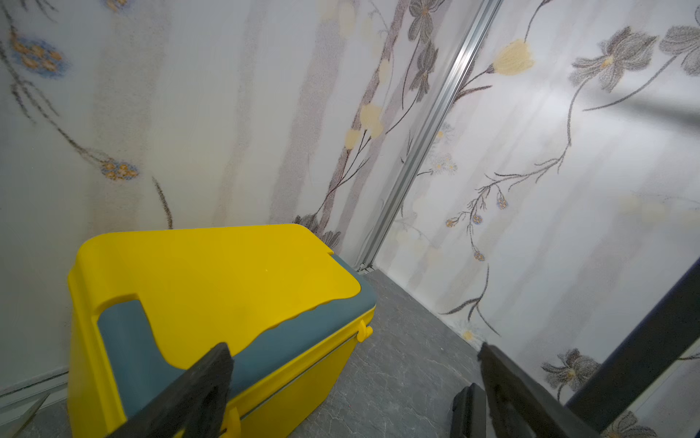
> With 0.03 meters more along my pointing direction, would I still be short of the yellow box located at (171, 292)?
Yes.
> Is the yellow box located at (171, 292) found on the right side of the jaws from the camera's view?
No.
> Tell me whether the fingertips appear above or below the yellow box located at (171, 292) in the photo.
Below.
